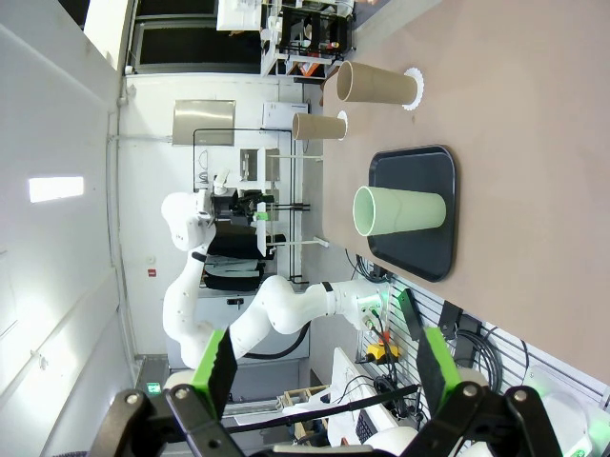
In this photo, of point (30, 300) and point (242, 40), the one closer to the camera is point (30, 300).
In this photo, of point (81, 310) and point (284, 88), the one closer to the camera is point (81, 310).
The range from the camera to point (116, 167) is 397 centimeters.
The scene depth at point (146, 219) is 417 centimeters.
In camera coordinates, point (180, 149) has a depth of 413 centimeters.
